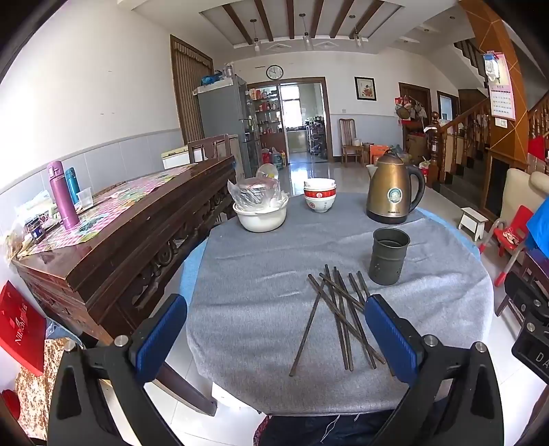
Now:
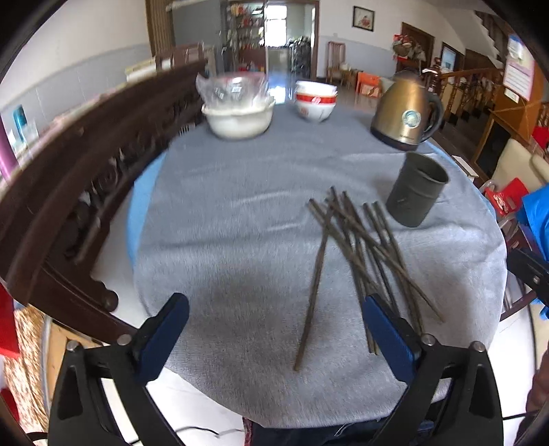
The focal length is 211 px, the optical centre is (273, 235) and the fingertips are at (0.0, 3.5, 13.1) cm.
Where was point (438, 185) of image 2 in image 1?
[399, 249]
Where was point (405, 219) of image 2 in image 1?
[380, 280]
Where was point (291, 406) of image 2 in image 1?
[285, 398]
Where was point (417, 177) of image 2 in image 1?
[381, 247]
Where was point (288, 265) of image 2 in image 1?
[292, 316]
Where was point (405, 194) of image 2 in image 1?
[377, 262]
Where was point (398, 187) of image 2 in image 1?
[373, 258]
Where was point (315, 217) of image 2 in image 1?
[312, 287]
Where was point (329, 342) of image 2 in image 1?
[315, 361]
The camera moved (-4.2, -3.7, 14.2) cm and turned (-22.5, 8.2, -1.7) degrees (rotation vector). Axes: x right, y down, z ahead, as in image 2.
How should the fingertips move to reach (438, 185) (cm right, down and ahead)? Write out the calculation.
Match in image 1: (399, 249)
Lens distortion: too large to triangulate
Depth ≈ 20.8 cm
Right of the camera ≈ 21.6 cm
Down from the camera ≈ -6.6 cm
Offset = (right, down, depth) − fingertips = (21.6, -6.6, 20.8) − (0.0, 3.5, 13.1) = (21.6, -10.1, 7.7) cm
Would closing now pinch that exact spot? no
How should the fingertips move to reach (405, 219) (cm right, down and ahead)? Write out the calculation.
Match in image 1: (380, 280)
Lens distortion: too large to triangulate
Depth ≈ 27.6 cm
Right of the camera ≈ 20.2 cm
Down from the camera ≈ -2.6 cm
Offset = (right, down, depth) − fingertips = (20.2, -2.6, 27.6) − (0.0, 3.5, 13.1) = (20.2, -6.1, 14.5) cm
Would closing now pinch that exact spot? no
